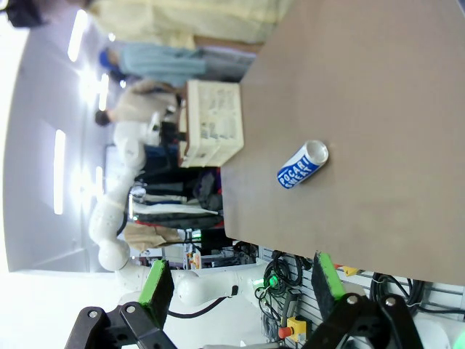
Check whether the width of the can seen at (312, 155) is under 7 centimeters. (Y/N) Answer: Y
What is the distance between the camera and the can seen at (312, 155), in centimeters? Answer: 49.4 centimeters
